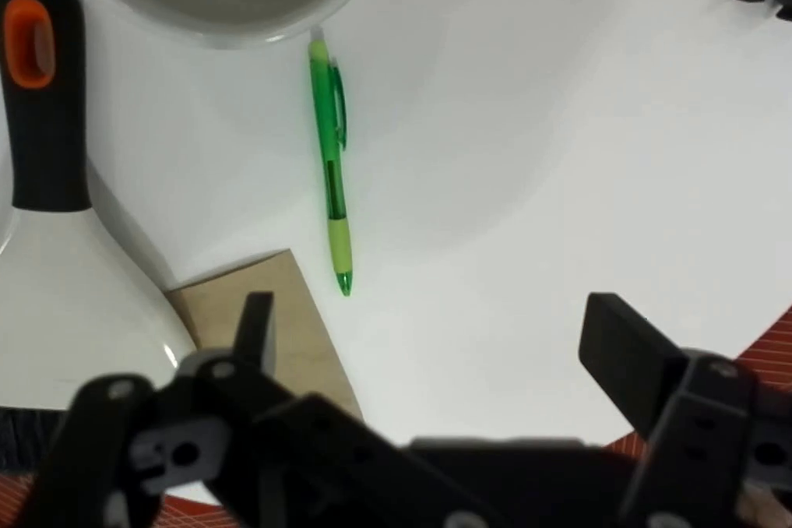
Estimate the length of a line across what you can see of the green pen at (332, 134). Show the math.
Actual span ≈ 14.1 cm
Edges: (322, 37), (350, 292)
Span in the image = sqrt((350 - 322)^2 + (292 - 37)^2) = 257 px
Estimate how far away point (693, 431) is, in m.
0.089
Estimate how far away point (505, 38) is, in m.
0.279
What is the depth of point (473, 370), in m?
0.370
